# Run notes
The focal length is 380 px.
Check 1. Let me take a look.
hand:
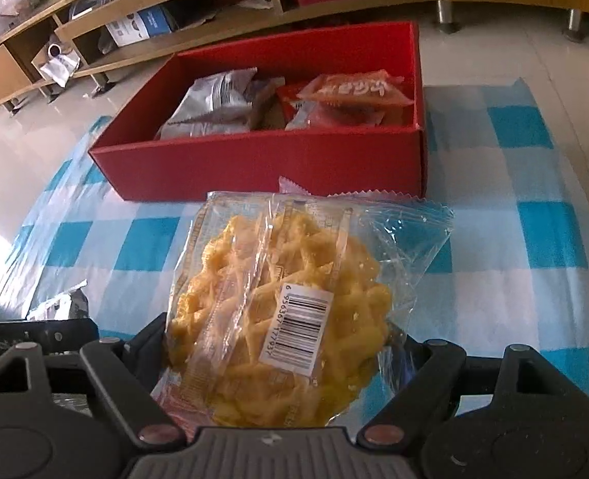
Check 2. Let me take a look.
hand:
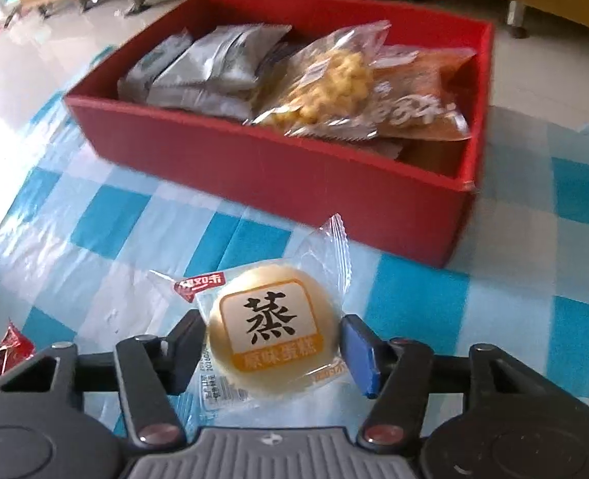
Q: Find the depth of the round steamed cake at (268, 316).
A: 128 mm
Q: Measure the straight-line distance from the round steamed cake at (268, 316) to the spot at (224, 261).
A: 110 mm
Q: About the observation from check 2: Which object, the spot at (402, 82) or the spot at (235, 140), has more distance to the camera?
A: the spot at (402, 82)
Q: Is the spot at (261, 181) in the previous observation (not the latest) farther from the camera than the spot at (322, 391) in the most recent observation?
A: yes
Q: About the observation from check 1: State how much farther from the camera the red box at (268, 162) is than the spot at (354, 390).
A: 165 mm
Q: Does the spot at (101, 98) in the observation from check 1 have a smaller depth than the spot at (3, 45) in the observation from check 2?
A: yes
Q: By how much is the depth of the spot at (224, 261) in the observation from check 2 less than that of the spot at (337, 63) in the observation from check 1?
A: 143 mm
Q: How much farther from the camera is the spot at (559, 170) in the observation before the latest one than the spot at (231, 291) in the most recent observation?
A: 126 mm
